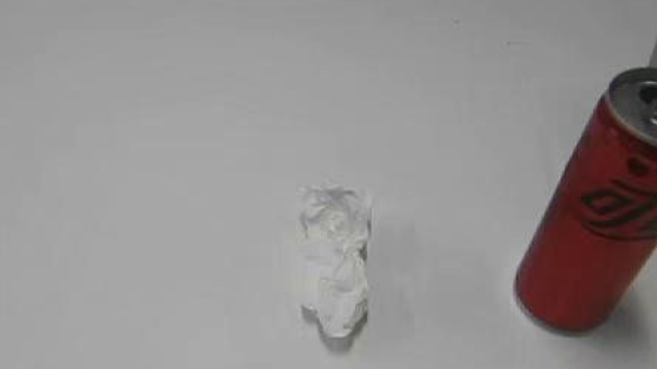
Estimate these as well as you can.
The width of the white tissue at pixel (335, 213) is 33 millimeters.
